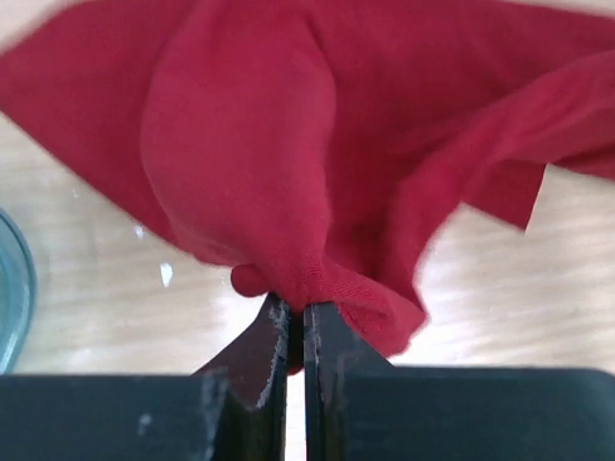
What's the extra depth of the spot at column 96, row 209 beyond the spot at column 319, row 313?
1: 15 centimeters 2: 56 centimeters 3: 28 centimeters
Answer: 3
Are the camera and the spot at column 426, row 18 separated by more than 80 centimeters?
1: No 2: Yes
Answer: 1
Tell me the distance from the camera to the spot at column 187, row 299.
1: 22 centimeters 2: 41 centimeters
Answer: 2
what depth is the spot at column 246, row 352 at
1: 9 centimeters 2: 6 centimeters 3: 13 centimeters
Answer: 1
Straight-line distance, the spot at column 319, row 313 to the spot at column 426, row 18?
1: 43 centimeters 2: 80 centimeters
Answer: 1
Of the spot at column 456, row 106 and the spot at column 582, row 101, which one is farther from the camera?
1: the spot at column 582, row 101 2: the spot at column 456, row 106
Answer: 2
